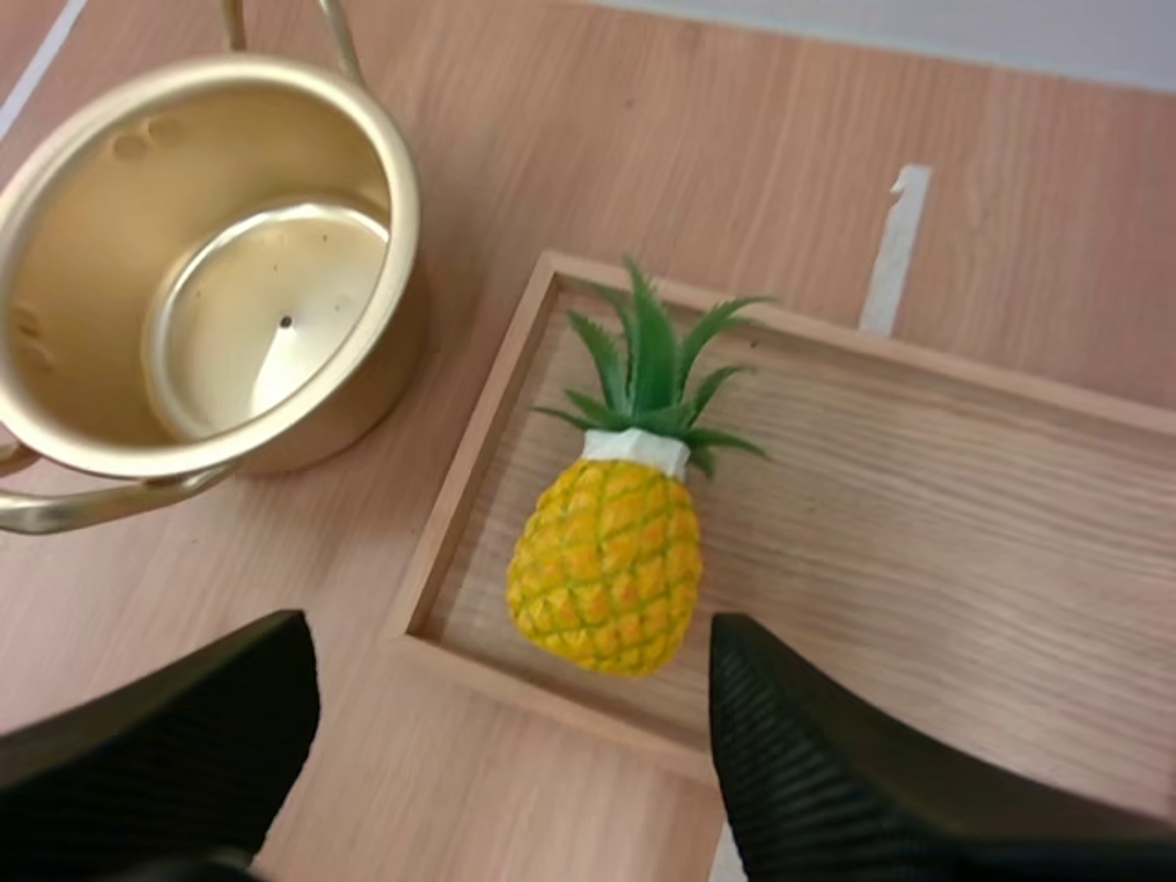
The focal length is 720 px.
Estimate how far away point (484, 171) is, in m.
0.321
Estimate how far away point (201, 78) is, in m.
0.259
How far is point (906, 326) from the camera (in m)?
0.273
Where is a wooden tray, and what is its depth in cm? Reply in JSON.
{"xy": [952, 531], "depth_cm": 24.3}
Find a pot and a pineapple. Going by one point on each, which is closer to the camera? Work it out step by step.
Pot: pixel (214, 304), depth ~ 30.0 cm
Pineapple: pixel (607, 568), depth ~ 19.8 cm
Compare the depths: 19.8 < 30.0
Answer: pineapple
